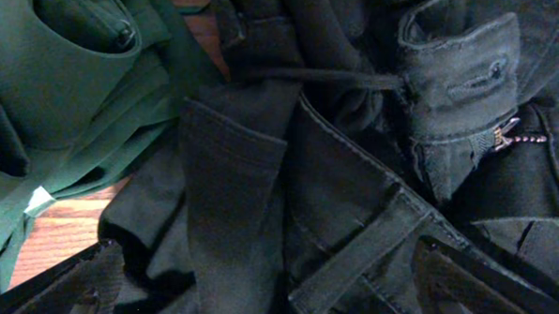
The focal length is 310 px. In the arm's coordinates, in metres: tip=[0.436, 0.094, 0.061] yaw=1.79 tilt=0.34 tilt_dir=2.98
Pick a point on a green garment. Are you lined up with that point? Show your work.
Green garment: pixel (84, 61)
Spot straight below the gripper: (252, 232)
Offset right in the picture ≈ -0.049 m
Offset up in the picture ≈ 0.058 m
Picture right, in the arm's axes = (cos(yaw), sin(yaw)) = (cos(1.79), sin(1.79)) = (-0.217, 0.976)
Picture up, in the arm's axes = (-sin(yaw), cos(yaw)) = (-0.976, -0.217)
Move = offset right · picture right + offset up · picture up = -0.049 · (-0.217, 0.976) + 0.058 · (-0.976, -0.217) = (-0.046, -0.060) m
Target = tip + move = (0.436, 0.094) + (-0.046, -0.060) = (0.390, 0.034) m
Distance to move = √((-0.046)² + (-0.060)²) = 0.076 m
Lined up (within 0.02 m)? 0.076 ≥ 0.02, so no
